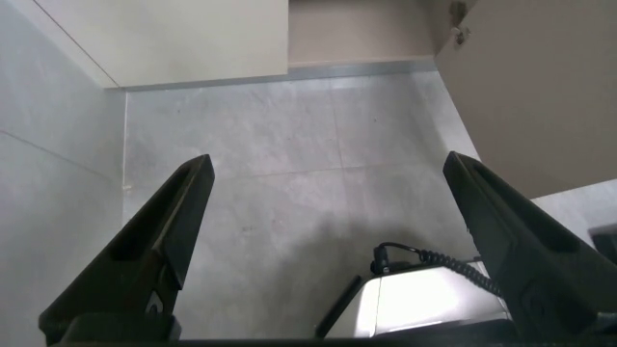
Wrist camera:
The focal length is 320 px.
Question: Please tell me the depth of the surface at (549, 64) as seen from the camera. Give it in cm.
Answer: 52.1 cm

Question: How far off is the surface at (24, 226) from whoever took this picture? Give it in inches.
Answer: 18.8 in

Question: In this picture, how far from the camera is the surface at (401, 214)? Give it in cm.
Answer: 80.7 cm

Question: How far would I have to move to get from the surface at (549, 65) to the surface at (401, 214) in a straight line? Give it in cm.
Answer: 43.6 cm

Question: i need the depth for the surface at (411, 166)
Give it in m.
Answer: 0.842 m

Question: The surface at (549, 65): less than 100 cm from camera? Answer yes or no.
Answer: Yes

